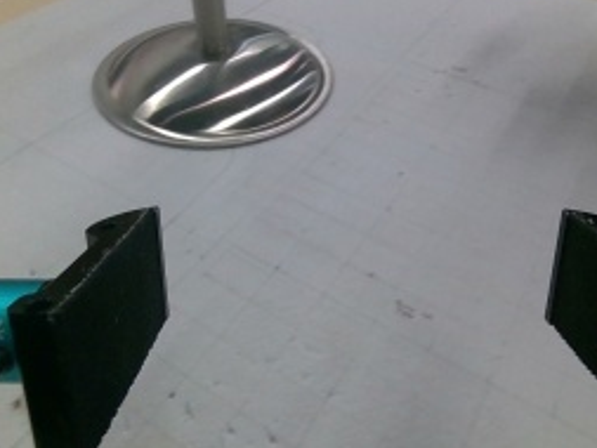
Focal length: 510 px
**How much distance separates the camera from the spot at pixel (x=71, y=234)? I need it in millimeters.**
233 millimeters

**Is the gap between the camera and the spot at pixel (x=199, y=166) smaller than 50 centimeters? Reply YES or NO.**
YES

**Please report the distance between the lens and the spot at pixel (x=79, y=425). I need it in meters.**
0.072 meters

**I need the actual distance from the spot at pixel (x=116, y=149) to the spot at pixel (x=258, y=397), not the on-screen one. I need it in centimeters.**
15.9 centimeters

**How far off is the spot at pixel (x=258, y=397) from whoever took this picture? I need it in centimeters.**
18.4 centimeters

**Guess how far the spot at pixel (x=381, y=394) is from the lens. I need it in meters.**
0.187 meters

